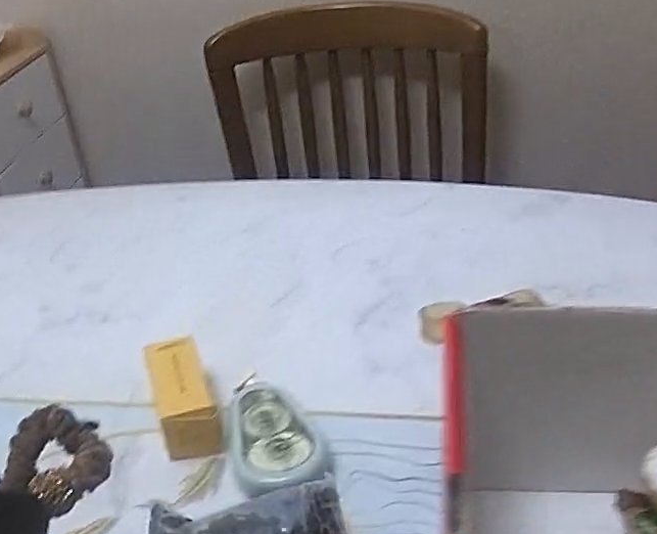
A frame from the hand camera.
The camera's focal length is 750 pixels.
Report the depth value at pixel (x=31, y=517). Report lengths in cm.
18.3 centimeters or so.
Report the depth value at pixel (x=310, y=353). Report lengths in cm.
48.5 centimeters or so.
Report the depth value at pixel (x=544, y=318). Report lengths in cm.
31.8 centimeters or so.
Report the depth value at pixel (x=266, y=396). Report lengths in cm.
42.8 centimeters or so.
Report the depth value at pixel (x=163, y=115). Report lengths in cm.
140.9 centimeters or so.
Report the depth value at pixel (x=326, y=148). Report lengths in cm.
134.9 centimeters or so.
